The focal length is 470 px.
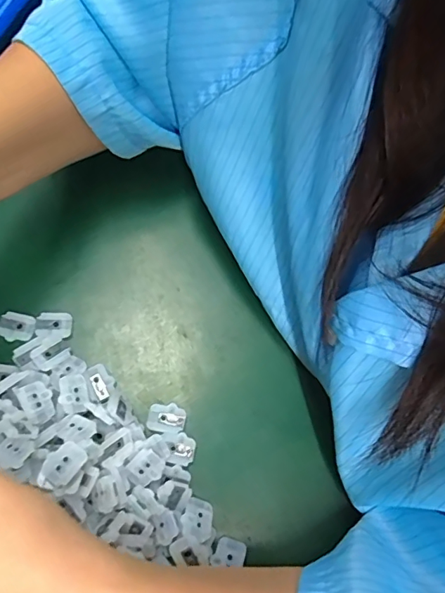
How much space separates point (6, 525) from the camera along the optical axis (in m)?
0.167

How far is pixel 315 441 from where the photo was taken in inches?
10.81

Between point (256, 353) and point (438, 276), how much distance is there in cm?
13.0

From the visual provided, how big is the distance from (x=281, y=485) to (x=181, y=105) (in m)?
0.215

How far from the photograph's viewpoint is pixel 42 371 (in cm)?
27.0

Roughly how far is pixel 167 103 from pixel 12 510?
0.739 feet

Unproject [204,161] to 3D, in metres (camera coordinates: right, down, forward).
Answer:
(-0.011, -0.074, 0.268)

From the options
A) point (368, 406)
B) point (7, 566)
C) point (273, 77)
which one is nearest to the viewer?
point (7, 566)

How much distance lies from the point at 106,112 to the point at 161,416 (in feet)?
0.562

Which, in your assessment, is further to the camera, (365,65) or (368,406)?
(368,406)

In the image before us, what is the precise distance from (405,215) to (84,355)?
191mm

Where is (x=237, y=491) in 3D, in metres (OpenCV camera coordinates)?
(0.008, 0.111, 0.262)

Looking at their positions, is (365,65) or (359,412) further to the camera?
(359,412)

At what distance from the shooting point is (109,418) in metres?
0.255

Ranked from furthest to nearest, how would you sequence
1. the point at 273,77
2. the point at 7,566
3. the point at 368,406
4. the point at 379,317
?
the point at 273,77
the point at 368,406
the point at 379,317
the point at 7,566

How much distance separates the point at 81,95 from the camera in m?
0.253

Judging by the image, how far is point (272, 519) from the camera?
0.257 m

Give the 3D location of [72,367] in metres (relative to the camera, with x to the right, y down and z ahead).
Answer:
(-0.089, 0.042, 0.275)

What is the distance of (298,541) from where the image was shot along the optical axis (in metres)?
0.252

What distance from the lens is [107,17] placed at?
25.6cm

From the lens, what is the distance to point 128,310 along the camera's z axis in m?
0.298

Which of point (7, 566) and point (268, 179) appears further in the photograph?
point (268, 179)

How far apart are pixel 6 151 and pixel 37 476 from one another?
16.4 centimetres
